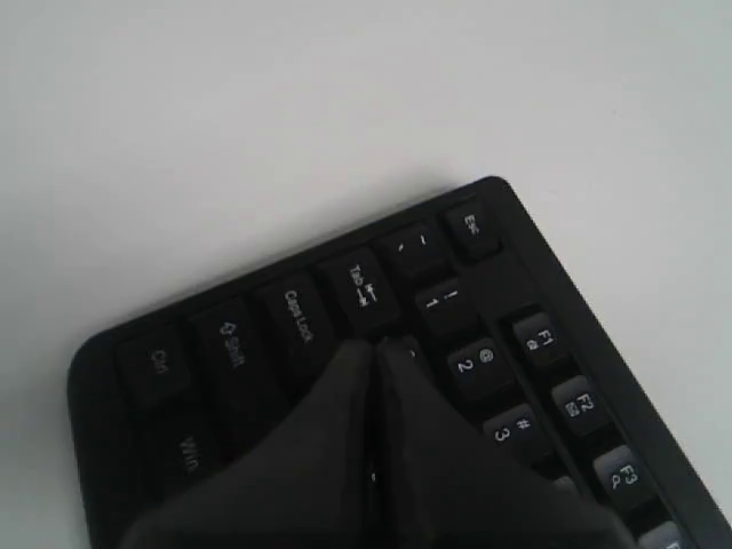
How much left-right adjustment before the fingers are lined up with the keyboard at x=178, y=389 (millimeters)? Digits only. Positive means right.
-50

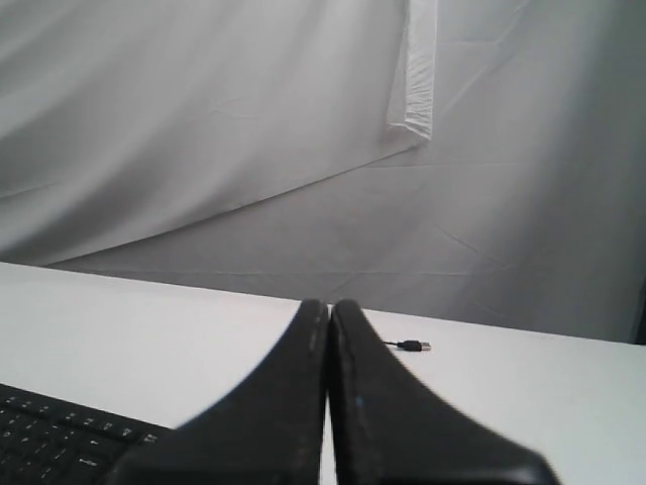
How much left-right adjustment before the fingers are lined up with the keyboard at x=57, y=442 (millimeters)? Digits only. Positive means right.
-201

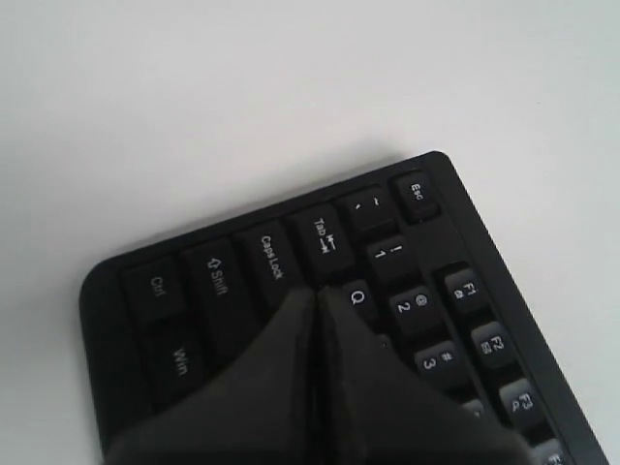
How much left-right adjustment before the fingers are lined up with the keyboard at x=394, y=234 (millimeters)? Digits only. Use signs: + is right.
+29

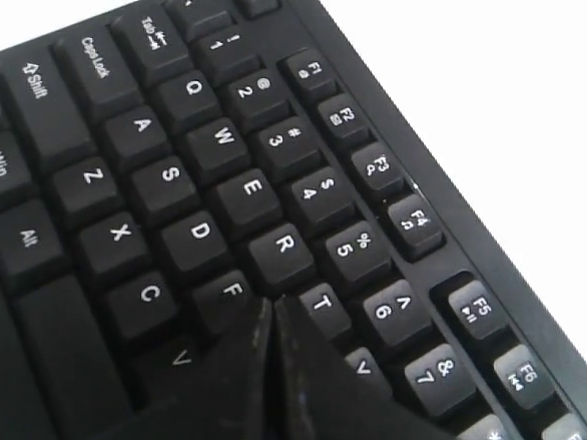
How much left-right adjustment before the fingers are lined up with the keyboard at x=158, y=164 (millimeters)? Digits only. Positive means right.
-32

